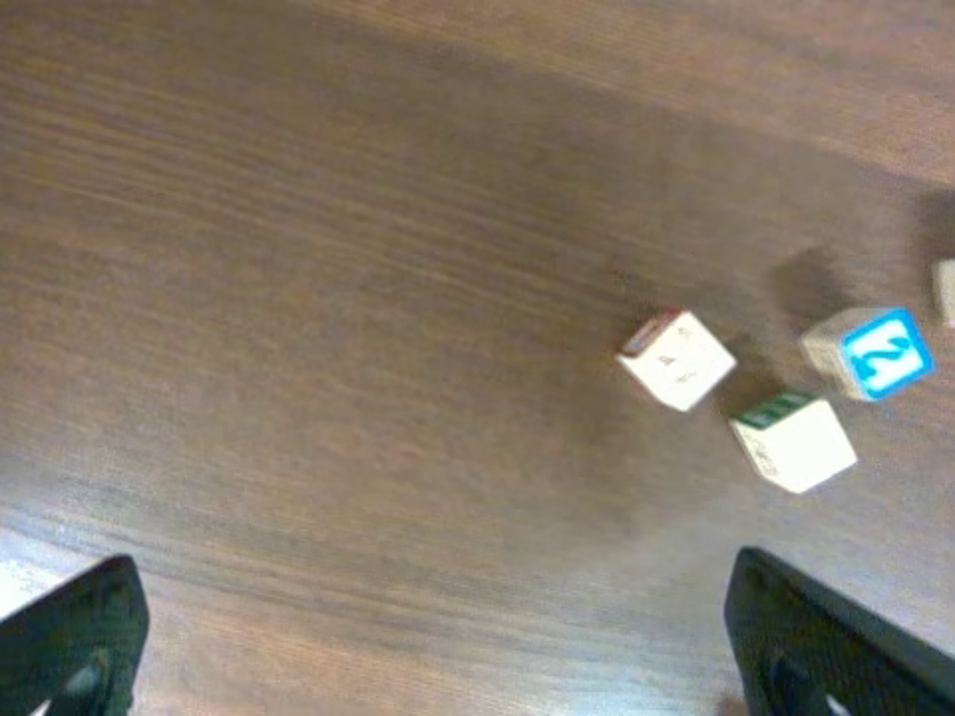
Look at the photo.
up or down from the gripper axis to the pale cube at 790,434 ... down
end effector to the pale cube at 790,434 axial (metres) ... 0.16
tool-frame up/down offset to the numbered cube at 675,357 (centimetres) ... down 4
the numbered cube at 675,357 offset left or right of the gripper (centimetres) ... right 10
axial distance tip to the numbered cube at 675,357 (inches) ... 7
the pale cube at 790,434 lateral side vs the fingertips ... right
